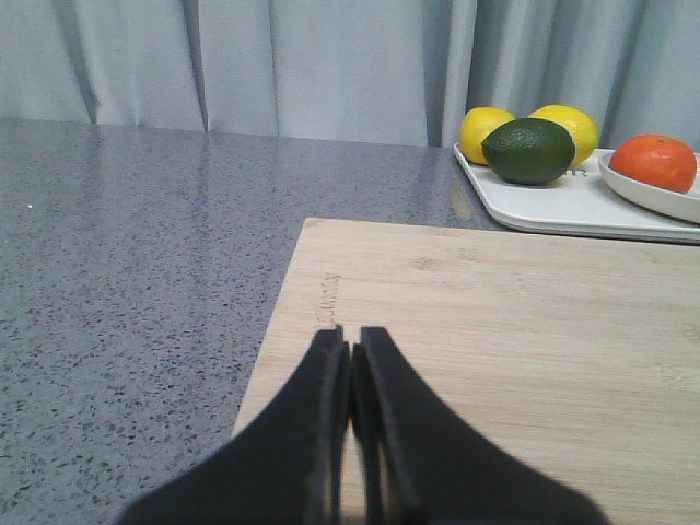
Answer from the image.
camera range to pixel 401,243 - 35 cm
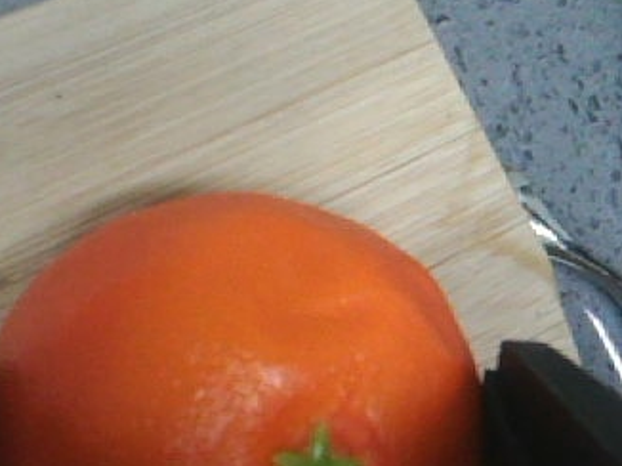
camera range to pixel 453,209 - 17 cm
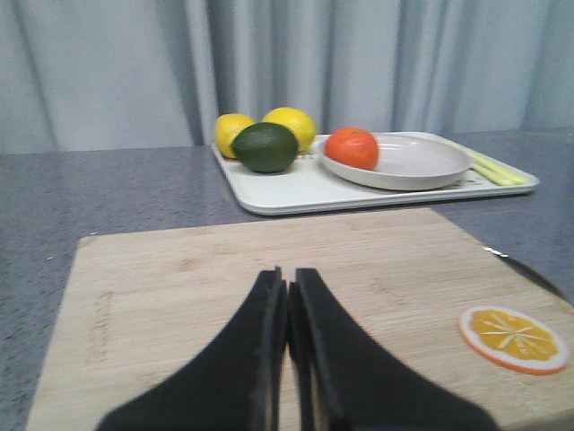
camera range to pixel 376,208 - 48 cm
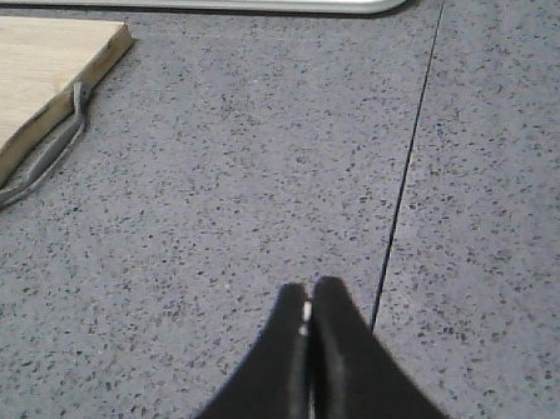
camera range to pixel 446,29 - 39 cm
